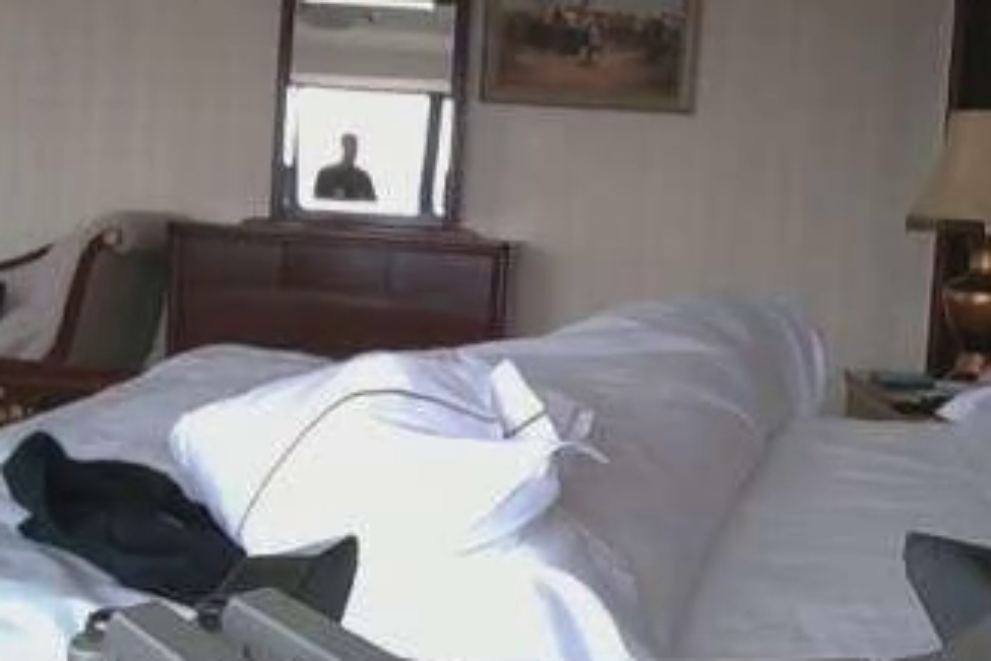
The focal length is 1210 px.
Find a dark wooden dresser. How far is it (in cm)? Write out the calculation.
Location: (275, 284)
Opposite edges: (173, 285), (508, 292)
Span in the image = √((508 − 173)² + (292 − 285)²) = 335 px
True span ≈ 114.0 cm
Distance from the camera = focal length × true span ÷ span in the image = 1210 × 114.0 ÷ 335 = 411.8 cm
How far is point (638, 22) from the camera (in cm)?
447.0
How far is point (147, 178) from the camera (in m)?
4.540
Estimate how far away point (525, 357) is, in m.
1.693
